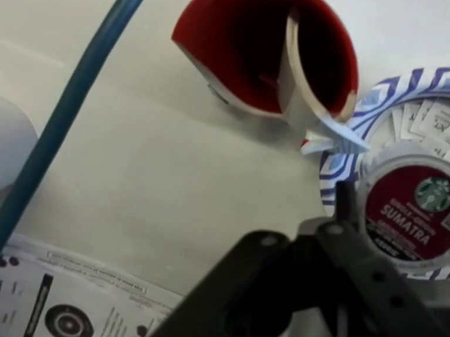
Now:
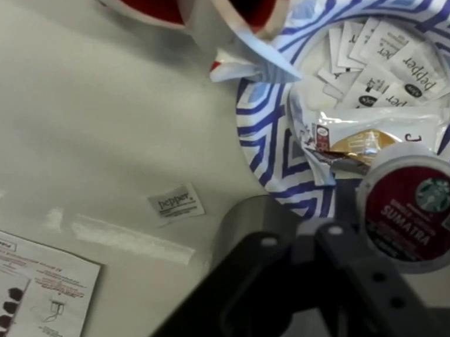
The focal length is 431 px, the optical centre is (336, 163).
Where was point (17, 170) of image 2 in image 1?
[153, 227]
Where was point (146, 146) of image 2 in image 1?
[249, 207]
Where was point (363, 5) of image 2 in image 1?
[417, 91]
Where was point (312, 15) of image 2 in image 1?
[377, 101]
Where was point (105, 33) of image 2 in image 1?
[224, 122]
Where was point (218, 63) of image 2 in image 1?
[307, 140]
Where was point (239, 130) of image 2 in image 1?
[322, 192]
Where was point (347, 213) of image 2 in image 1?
on the gripper
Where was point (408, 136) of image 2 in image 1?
out of view
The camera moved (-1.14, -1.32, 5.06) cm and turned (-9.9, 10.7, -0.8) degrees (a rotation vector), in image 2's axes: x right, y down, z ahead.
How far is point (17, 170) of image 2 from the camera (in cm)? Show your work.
Same point in image 1: (153, 227)
Lens distortion: small
Without the rotation = (153, 227) rotated by (9.9, -10.7, 0.8) degrees = (51, 151)
Shift in x = 51 - 17 = 34 px
Pixels from centre = 51 - 336 = -285 px
Depth = (focal length * move right - pixels from centre * move ahead) / shift = (431 * (-1.14) - (-285) * 5.06) / 34 = (-491.34 - (-1442.1)) / 34 = 950.76 / 34 = 28.0 cm
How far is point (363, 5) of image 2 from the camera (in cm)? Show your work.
Same point in image 1: (417, 91)
Lens distortion: small
Without the rotation = (417, 91) rotated by (9.9, -10.7, 0.8) degrees = (339, 14)
Shift in x = 339 - 363 = -24 px
Pixels from centre = 339 - 336 = 3 px
Depth = (focal length * move right - pixels from centre * move ahead) / shift = (431 * (-1.14) - 3 * 5.06) / (-24) = (-491.34 - 15.18) / (-24) = -506.52 / (-24) = 21.1 cm
